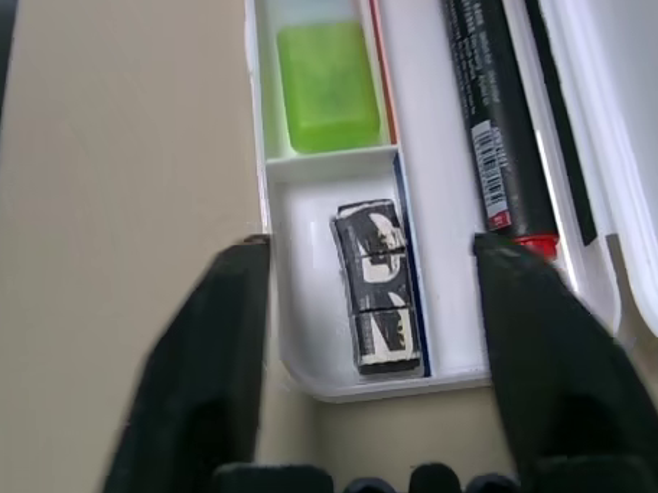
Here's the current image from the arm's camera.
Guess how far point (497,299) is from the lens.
approx. 10.5 cm
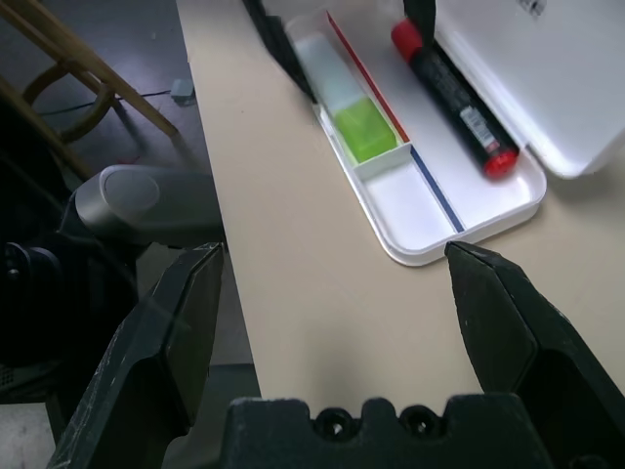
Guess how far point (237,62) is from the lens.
approx. 29.2 cm
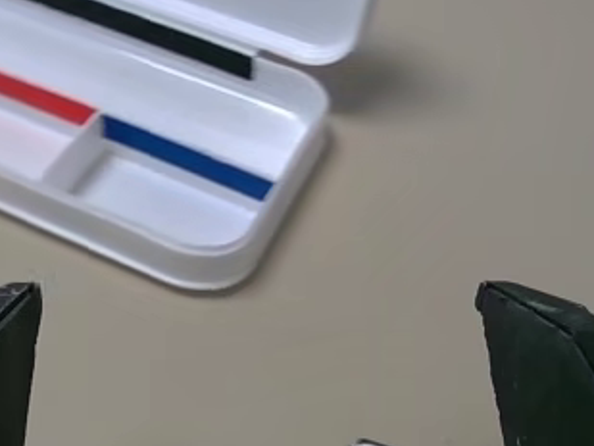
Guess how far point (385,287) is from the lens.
approx. 21.1 cm
